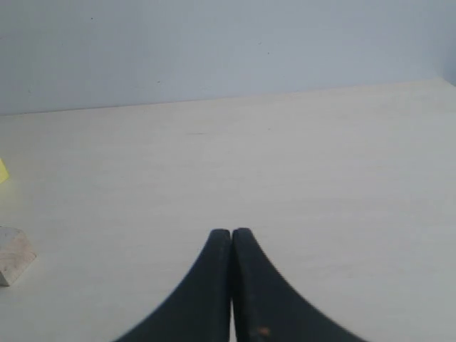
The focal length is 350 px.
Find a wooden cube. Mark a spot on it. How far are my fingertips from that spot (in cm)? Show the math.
Where the fingertips would meet: at (231, 256), depth ~ 12.0 cm
Wooden cube: at (14, 254), depth ~ 34.3 cm
Ahead = object depth - fingertip depth = 34.3 - 12.0 = 22.3 cm
Right of the fingertips ~ -20.7 cm
Down from the fingertips ~ 6.0 cm
Distance = sqrt(ahead**2 + right**2 + down**2) = sqrt(22.3**2 + (-20.7)**2 + 6.0**2) = 31.0 cm
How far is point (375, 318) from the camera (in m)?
0.287
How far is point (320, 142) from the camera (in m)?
0.521
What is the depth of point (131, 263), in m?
0.357
